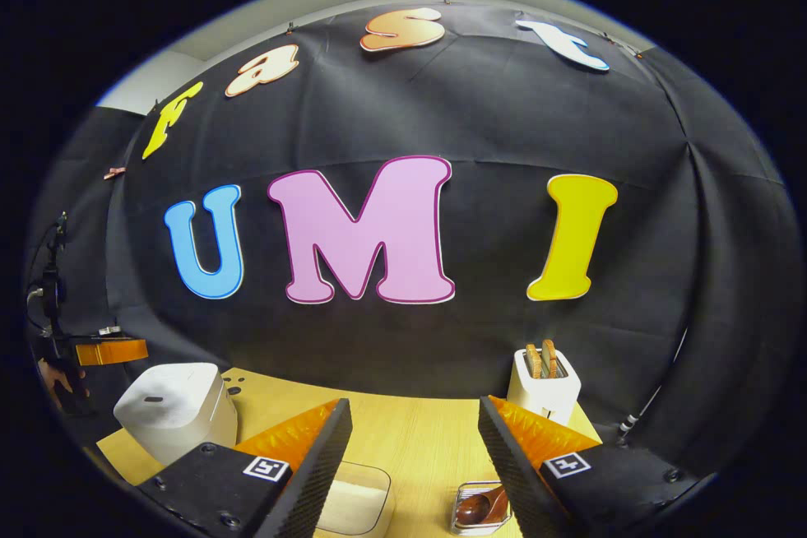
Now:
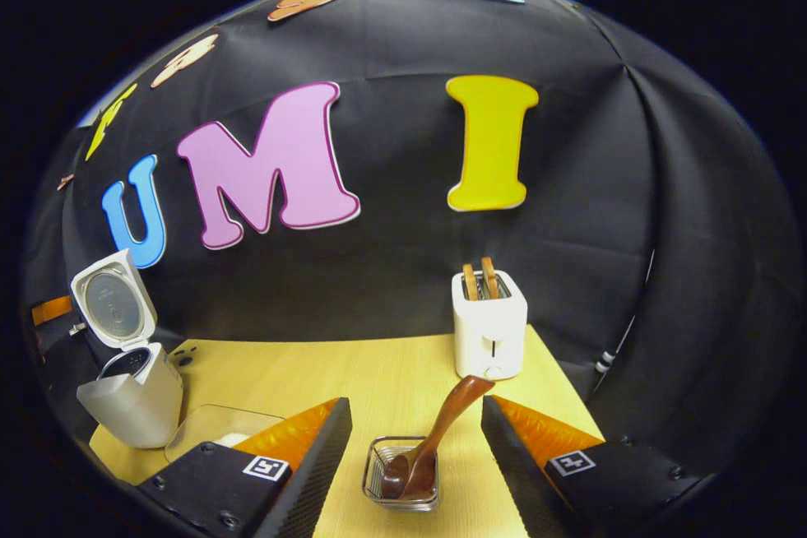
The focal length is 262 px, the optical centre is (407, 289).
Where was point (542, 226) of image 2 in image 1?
[596, 312]
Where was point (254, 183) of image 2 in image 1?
[355, 250]
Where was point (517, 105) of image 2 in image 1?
[600, 205]
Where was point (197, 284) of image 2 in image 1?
[268, 325]
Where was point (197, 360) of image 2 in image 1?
[250, 392]
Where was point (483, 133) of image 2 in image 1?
[566, 232]
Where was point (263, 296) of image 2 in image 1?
[338, 349]
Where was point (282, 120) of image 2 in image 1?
[391, 191]
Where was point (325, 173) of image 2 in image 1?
[429, 256]
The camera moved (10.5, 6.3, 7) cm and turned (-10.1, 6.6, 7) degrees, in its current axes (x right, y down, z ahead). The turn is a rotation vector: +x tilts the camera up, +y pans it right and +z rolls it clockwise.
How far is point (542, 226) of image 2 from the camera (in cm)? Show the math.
In image 1: (596, 312)
Lens distortion: too large to triangulate
Depth by eye ≈ 45.6 cm
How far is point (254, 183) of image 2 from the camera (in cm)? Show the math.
In image 1: (355, 250)
Lens distortion: too large to triangulate
Depth by eye ≈ 37.1 cm
